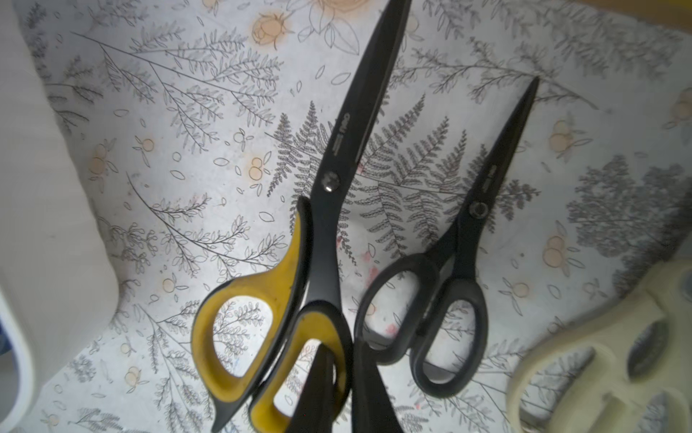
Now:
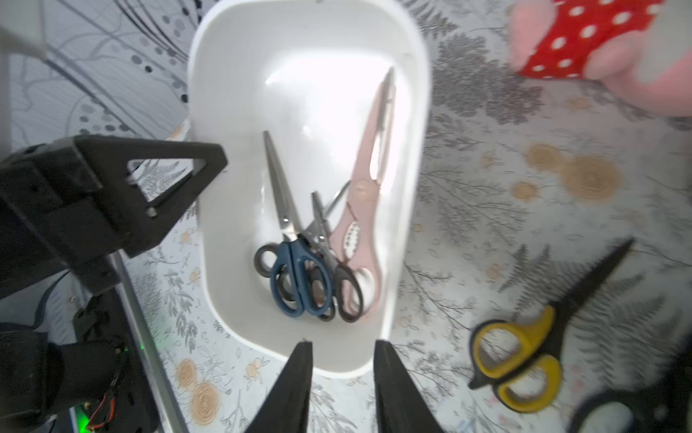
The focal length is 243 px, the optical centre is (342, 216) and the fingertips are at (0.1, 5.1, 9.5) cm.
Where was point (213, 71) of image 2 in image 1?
out of view
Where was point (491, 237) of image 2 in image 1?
[243, 121]
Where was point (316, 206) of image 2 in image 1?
out of view
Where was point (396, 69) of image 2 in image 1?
out of view
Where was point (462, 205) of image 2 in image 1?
[196, 85]
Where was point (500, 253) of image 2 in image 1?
[259, 139]
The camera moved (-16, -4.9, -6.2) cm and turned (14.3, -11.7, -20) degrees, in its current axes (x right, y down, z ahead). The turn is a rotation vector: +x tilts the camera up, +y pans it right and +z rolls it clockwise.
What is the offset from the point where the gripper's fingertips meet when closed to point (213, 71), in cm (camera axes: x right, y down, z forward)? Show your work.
Match in image 1: out of view, so can't triangulate
Estimated depth ≈ 18.1 cm
Right of the camera ≈ -9.6 cm
Down from the camera ≈ -10.1 cm
Offset = (right, down, depth) − fingertips = (-9.6, -10.1, 18.1) − (0.1, 5.1, 9.5) = (-9.7, -15.2, 8.6) cm
Would closing now pinch that exact spot? no
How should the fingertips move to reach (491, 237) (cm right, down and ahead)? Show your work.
Match in image 1: (243, 121)
Lens distortion: small
Corrected for the turn = (243, 121) rotated by (-14.3, 11.7, 20) degrees = (325, 171)
Parallax in x = 325 − 491 = -166 px
Pixels from centre = 325 − 342 = -17 px
Depth = (focal length × move right − pixels from centre × move ahead) ÷ parallax = (243 × (-16) − (-17) × (-6.2)) ÷ (-166) = (-3888 − 105.4) ÷ (-166) = -3993.4 ÷ (-166) = 24.1 cm
Right of the camera = (x − centre x) × depth ÷ focal length = (491 − 342) × 24.1 ÷ 243 = 14.8 cm
Down from the camera = (y − centre y) × depth ÷ focal length = (237 − 216) × 24.1 ÷ 243 = 2.1 cm
Offset = (right, down, depth) − fingertips = (14.8, 2.1, 24.1) − (0.1, 5.1, 9.5) = (14.7, -3.0, 14.6) cm
Would closing now pinch that exact spot? no
